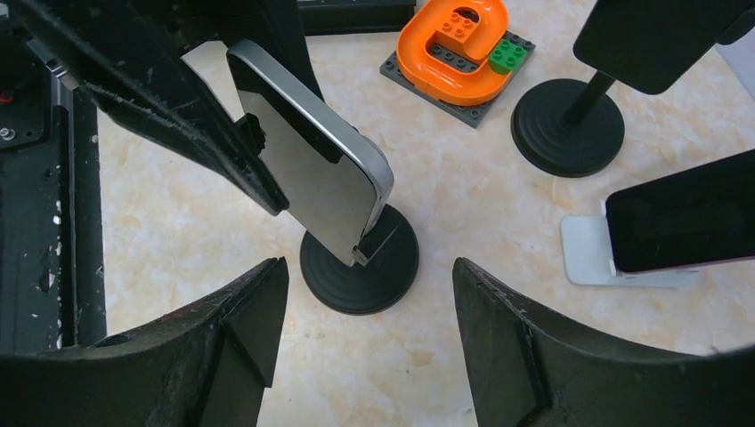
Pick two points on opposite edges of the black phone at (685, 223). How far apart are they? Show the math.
Real span ≈ 6.9 cm
Edges: (678, 173), (692, 265)
Span in the image = √((692 − 678)² + (265 − 173)²) = 93 px
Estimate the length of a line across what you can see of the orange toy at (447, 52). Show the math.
Real span ≈ 10.1 cm
Edges: (396, 52), (489, 52)
Span in the image = 489 − 396 = 93 px
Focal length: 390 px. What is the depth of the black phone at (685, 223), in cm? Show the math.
Depth = focal length × real span ÷ span in the image = 390 × 6.9 ÷ 93 = 28.9 cm
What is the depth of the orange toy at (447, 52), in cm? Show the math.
Depth = focal length × real span ÷ span in the image = 390 × 10.1 ÷ 93 = 42.4 cm
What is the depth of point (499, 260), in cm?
36.6
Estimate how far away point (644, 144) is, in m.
0.40
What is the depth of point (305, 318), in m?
0.36
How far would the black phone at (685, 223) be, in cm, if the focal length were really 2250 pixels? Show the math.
Depth = focal length × real span ÷ span in the image = 2250 × 6.9 ÷ 93 = 166.9 cm
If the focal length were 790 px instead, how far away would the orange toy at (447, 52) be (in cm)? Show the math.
Depth = focal length × real span ÷ span in the image = 790 × 10.1 ÷ 93 = 85.8 cm
